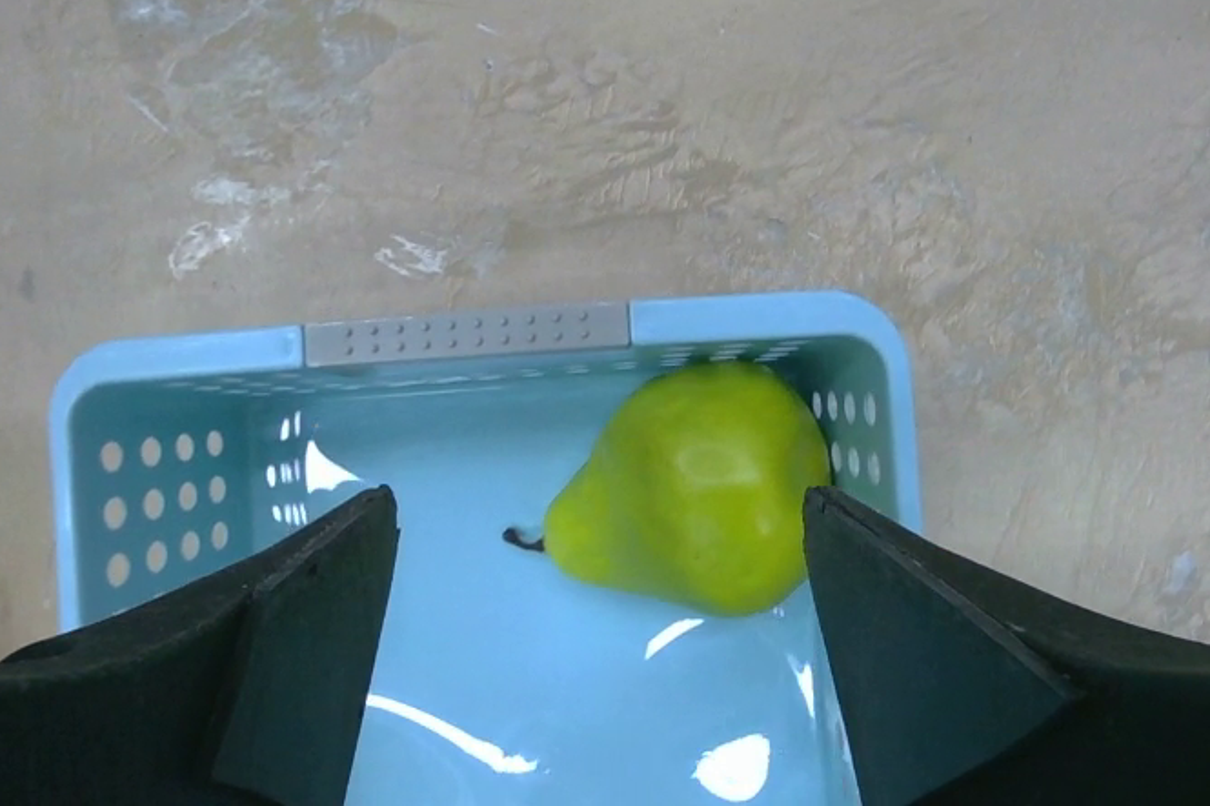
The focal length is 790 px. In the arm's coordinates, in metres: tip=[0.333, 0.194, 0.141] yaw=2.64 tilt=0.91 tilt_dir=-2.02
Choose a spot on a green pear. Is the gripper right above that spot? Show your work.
Green pear: at (694, 486)
Where the gripper would land: (617, 498)
Error right in the picture: about 0.020 m
Error up in the picture: about 0.004 m
Picture right, in the arm's axes = (cos(yaw), sin(yaw)) = (cos(2.64), sin(2.64)) = (-0.877, 0.481)
Picture up, in the arm's axes = (-sin(yaw), cos(yaw)) = (-0.481, -0.877)
Move = error right * picture right + error up * picture up = 0.020 * (-0.877, 0.481) + 0.004 * (-0.481, -0.877) = (-0.019, 0.006) m
Target = tip + move = (0.333, 0.194) + (-0.019, 0.006) = (0.314, 0.200) m
Distance to move = sqrt((-0.019)^2 + 0.006^2) = 0.01992 m
Lined up (within 0.02 m)? 0.01992 < 0.02, so yes
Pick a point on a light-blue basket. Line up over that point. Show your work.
Light-blue basket: at (190, 370)
Where the gripper would land: (617, 498)
Error right in the picture: about -0.102 m
Error up in the picture: about 0.032 m
Picture right, in the arm's axes = (cos(yaw), sin(yaw)) = (cos(2.64), sin(2.64)) = (-0.877, 0.481)
Picture up, in the arm's axes = (-sin(yaw), cos(yaw)) = (-0.481, -0.877)
Move = error right * picture right + error up * picture up = -0.102 * (-0.877, 0.481) + 0.032 * (-0.481, -0.877) = (0.074, -0.077) m
Target = tip + move = (0.333, 0.194) + (0.074, -0.077) = (0.407, 0.117) m
Distance to move = sqrt(0.074^2 + (-0.077)^2) = 0.107 m
Already lined up (within 0.02 m)? 0.107 >= 0.02, so no
